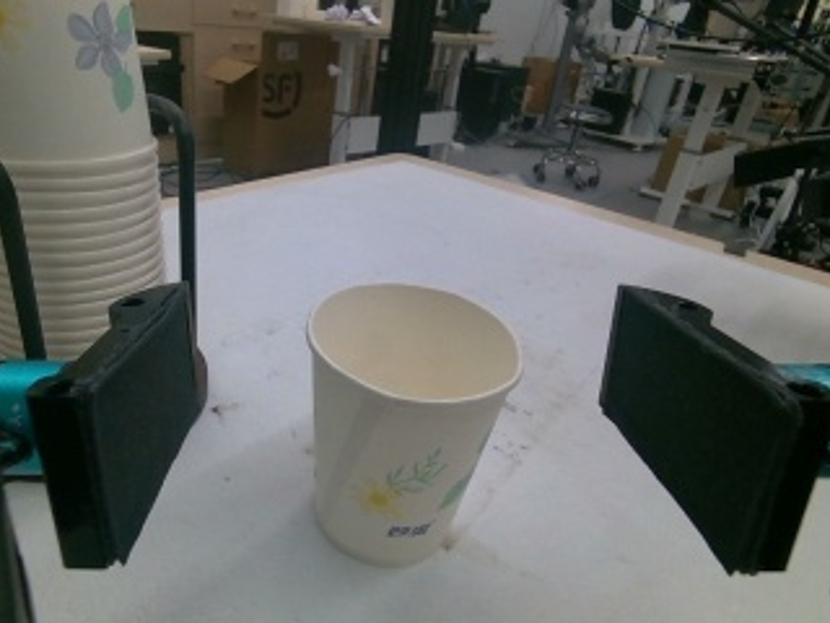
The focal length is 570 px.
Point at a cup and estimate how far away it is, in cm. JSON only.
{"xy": [413, 419], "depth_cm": 15.6}
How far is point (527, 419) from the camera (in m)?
0.282
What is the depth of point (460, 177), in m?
0.694
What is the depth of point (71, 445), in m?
0.067
